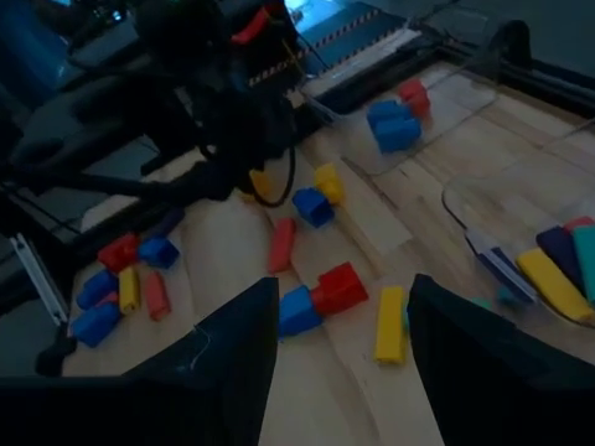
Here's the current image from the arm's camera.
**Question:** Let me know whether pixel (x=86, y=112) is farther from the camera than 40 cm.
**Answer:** Yes.

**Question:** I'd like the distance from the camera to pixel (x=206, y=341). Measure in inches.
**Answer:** Approximately 2.7 in.

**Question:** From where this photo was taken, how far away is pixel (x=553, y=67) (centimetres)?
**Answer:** 188.4 cm.

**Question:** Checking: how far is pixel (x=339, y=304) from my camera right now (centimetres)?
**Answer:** I'd say 40.9 cm.

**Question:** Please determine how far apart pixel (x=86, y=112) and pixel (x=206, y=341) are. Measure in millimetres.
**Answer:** Best guess: 1089 mm.

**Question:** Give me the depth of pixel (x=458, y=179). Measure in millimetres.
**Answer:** Somewhere near 479 mm.

